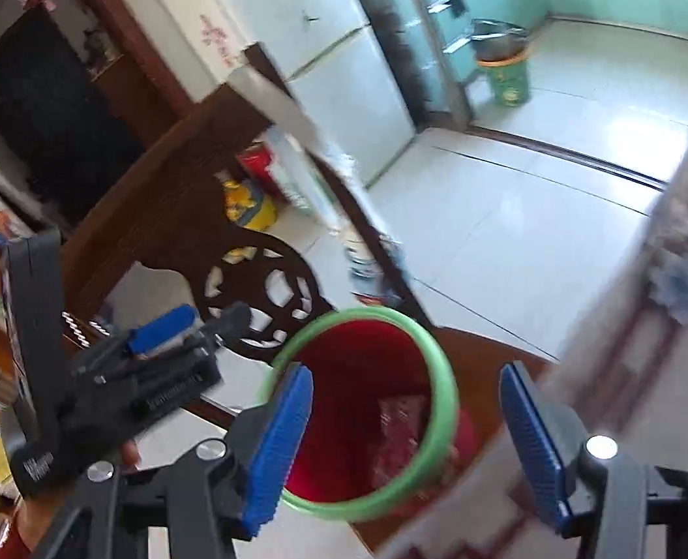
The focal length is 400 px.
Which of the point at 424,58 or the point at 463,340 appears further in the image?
the point at 424,58

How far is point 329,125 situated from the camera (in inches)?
58.69

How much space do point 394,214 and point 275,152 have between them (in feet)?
3.48

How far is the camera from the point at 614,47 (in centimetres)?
155.5

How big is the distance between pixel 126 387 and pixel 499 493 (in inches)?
9.23

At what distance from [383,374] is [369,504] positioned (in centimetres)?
24.5

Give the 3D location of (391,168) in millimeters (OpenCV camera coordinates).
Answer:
(204, -492, 1728)

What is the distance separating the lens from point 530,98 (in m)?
1.59

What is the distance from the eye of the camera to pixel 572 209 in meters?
1.17

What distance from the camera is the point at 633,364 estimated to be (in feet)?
0.75

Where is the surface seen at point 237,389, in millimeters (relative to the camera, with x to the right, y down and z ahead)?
(-403, 403, 1411)

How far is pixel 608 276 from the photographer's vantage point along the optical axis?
97.7 centimetres

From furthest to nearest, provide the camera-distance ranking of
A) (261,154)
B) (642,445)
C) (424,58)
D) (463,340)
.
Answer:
(261,154) > (424,58) > (463,340) > (642,445)

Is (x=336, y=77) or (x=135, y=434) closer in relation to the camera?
(x=135, y=434)

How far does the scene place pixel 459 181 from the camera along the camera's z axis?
148.6 centimetres

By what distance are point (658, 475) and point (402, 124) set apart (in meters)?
1.81

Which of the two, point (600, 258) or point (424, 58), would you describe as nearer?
point (600, 258)

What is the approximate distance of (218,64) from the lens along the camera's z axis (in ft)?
4.76

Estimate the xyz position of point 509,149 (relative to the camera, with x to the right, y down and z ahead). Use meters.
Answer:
(0.656, -0.527, 1.459)

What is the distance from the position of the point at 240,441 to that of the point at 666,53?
8.083 feet

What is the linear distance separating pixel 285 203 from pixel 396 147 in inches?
23.27

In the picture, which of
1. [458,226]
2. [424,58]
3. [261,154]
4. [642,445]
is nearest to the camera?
[642,445]

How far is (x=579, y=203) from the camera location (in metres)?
1.16
